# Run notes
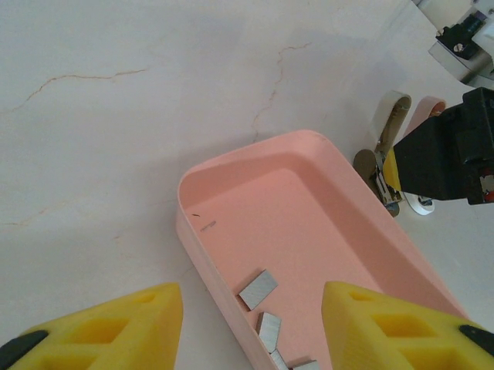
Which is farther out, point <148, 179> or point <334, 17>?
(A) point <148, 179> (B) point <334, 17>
B
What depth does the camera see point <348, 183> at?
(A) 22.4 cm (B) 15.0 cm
A
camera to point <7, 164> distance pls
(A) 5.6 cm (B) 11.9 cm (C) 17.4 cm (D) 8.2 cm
C
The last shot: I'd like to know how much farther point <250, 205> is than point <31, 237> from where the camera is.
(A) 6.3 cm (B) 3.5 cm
A
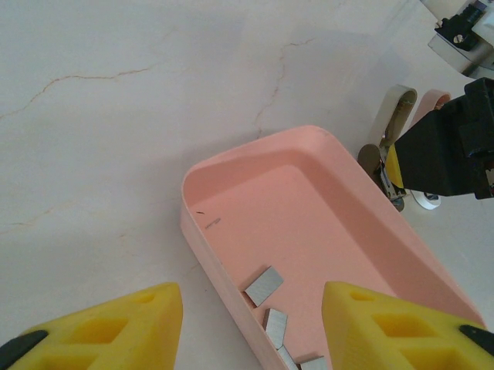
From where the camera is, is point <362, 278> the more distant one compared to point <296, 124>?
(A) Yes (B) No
B
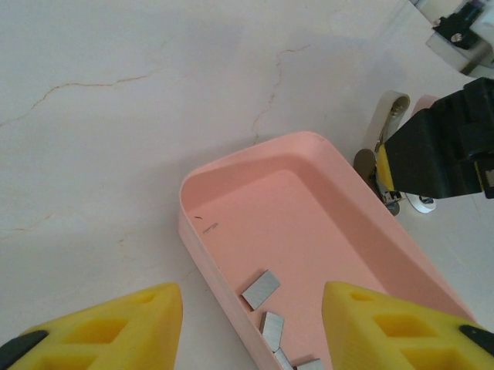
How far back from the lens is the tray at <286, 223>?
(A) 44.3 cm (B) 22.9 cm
B
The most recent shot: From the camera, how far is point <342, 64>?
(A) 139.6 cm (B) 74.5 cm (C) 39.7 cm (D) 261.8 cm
C
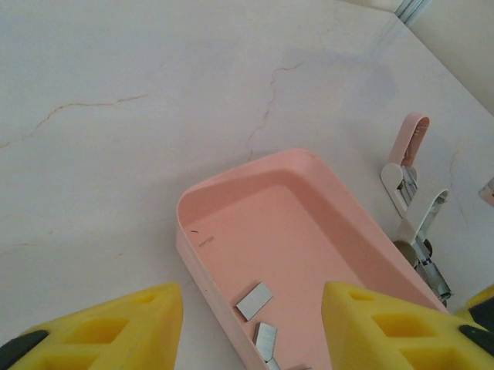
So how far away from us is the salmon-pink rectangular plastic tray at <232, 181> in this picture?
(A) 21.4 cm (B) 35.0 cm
A
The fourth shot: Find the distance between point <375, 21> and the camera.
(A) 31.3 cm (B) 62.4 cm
B
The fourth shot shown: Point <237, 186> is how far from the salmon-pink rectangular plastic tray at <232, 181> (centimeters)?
1.1 cm
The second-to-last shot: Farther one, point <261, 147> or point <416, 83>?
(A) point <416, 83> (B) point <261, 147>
A
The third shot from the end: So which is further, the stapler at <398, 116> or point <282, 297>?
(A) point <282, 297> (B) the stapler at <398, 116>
B
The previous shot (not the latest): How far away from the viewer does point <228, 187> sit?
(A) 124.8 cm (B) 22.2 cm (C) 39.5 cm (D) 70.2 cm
B
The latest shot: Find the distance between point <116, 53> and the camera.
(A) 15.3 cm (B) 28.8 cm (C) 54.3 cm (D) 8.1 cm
B
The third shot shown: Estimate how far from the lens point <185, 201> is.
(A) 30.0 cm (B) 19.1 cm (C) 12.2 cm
B
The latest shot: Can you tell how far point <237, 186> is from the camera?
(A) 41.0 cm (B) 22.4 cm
B
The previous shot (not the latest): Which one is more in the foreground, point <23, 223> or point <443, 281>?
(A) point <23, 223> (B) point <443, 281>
A
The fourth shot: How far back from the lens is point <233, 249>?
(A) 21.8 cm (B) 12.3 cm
A
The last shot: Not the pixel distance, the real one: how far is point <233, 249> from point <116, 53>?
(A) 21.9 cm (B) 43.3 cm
A
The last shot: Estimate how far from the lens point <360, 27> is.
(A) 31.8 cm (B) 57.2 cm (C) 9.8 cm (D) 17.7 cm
B
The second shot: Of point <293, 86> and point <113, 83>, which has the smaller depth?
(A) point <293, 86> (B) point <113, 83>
B
